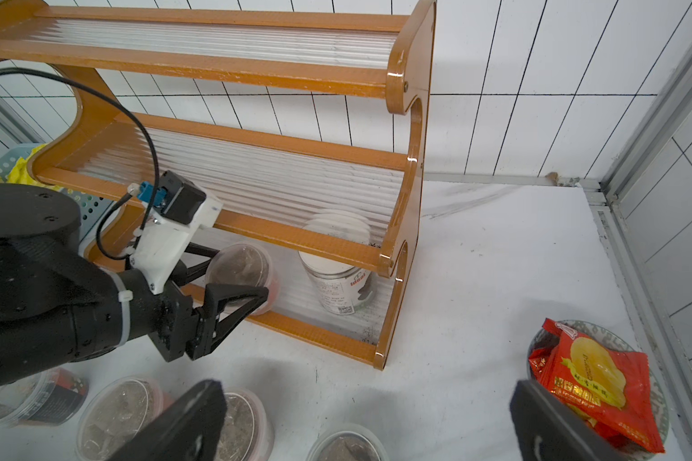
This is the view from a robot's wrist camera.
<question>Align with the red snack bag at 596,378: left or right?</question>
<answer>right</answer>
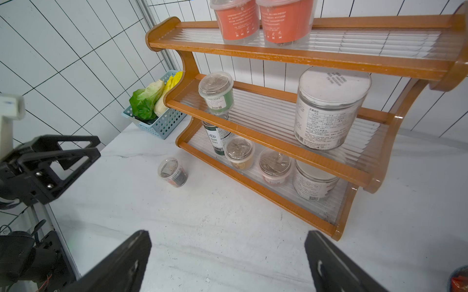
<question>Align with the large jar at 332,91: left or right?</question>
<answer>right</answer>
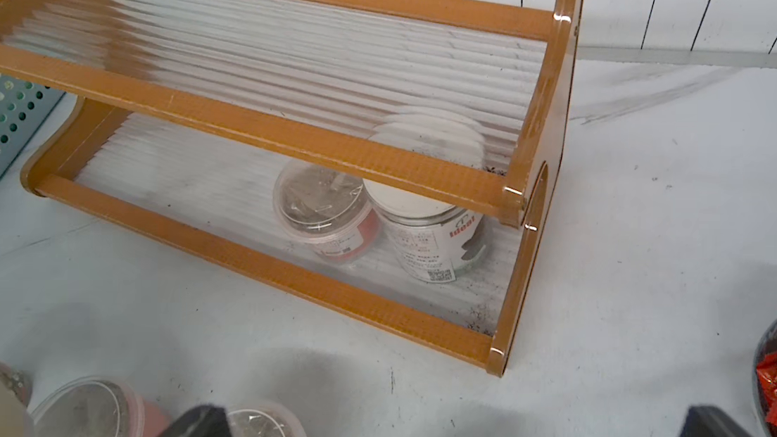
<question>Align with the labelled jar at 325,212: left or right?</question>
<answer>left</answer>
